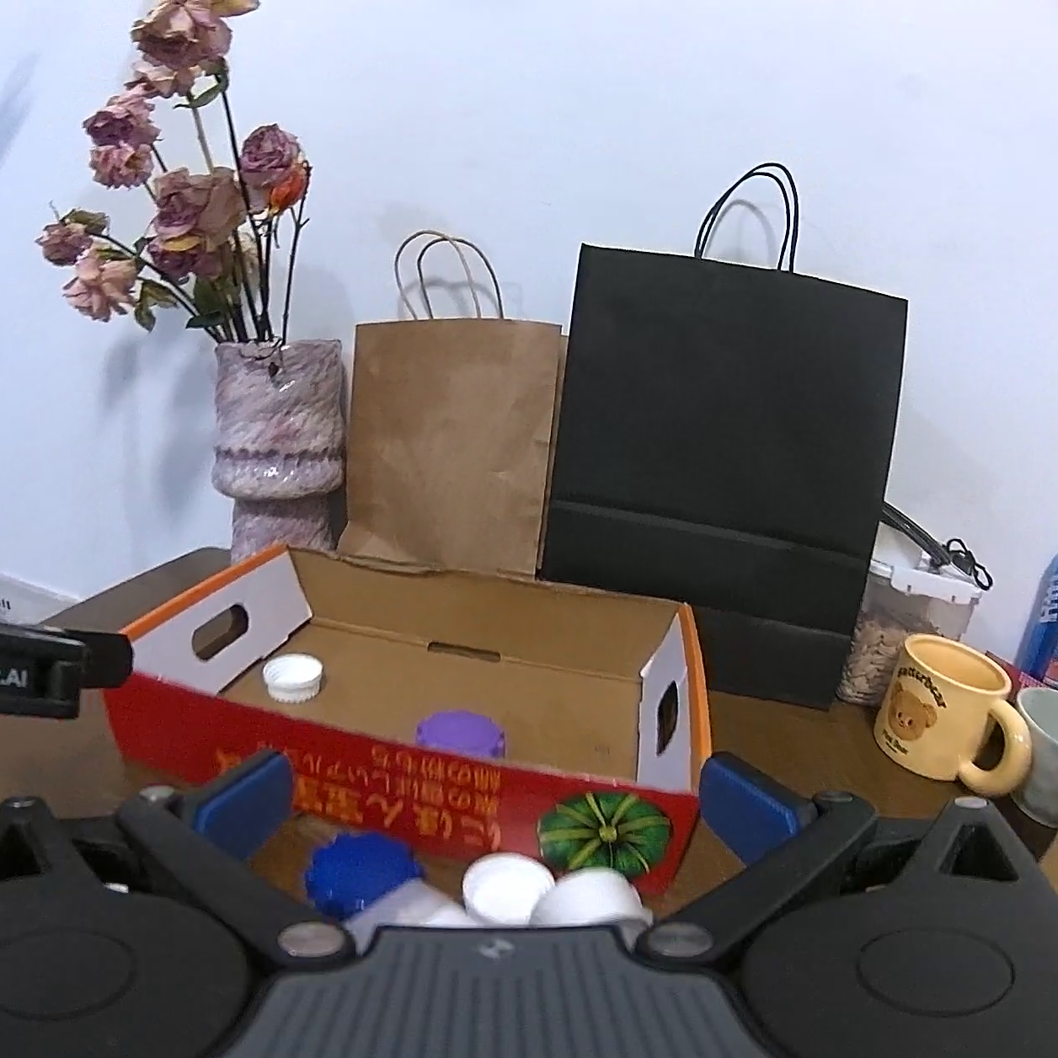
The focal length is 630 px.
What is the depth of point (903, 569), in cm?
40.9
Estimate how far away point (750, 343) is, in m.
0.401
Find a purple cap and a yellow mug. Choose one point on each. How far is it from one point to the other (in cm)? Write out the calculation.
Purple cap: pixel (456, 731), depth ≈ 37.0 cm
Yellow mug: pixel (943, 697), depth ≈ 35.2 cm
Difference in the image plane ≈ 33.4 cm
Depth difference = 37.0 − 35.2 = 1.8 cm
Straight-line distance = √(difference in the image plane² + depth difference²) = √(33.4² + 1.8²) = 33.4 cm
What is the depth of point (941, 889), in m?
0.055
